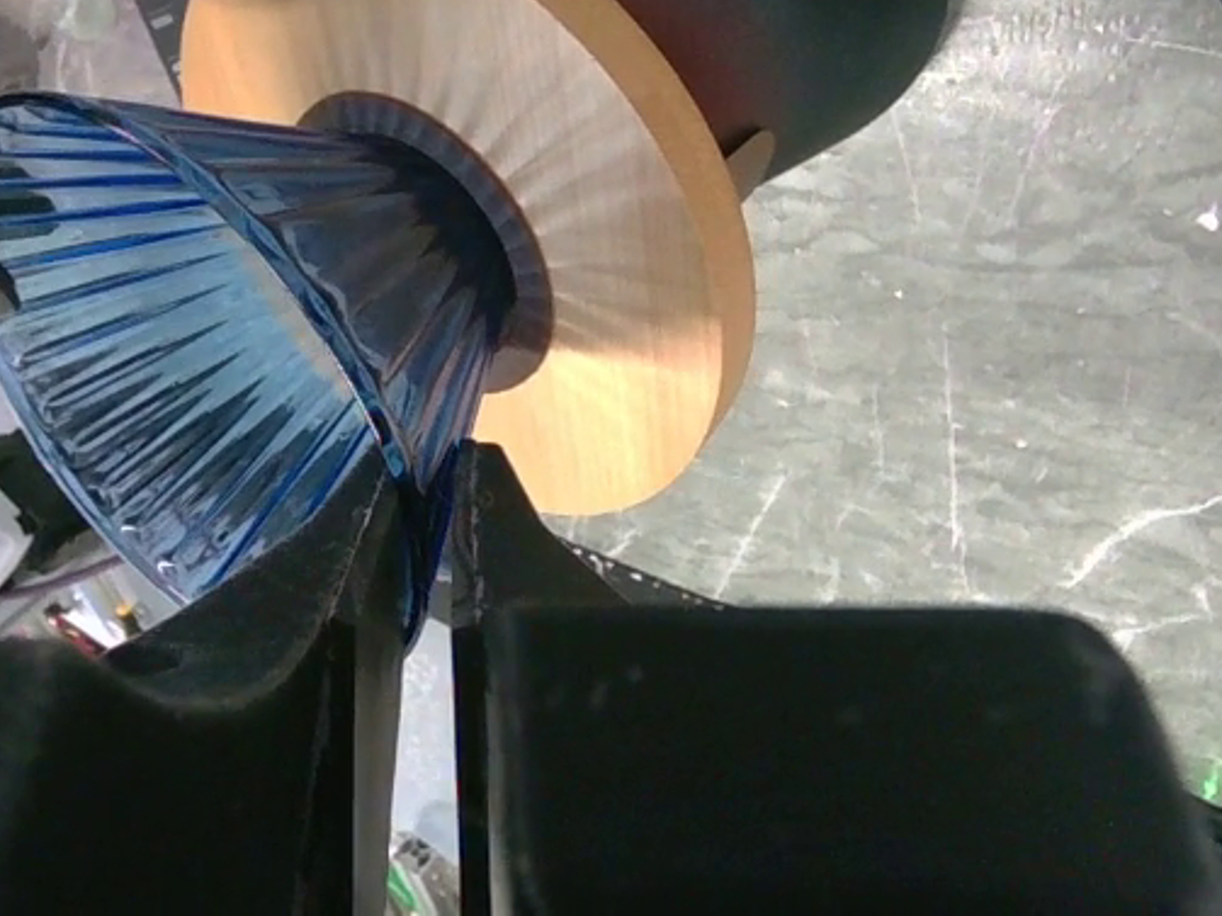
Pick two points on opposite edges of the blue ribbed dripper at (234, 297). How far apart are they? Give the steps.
Real size ≈ 8.8 cm
Endpoints: (2, 382), (480, 209)
Size in pixels = √((480 − 2)² + (382 − 209)²) = 508 px
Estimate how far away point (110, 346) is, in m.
0.185
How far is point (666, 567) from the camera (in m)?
0.453
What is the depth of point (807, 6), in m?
0.228
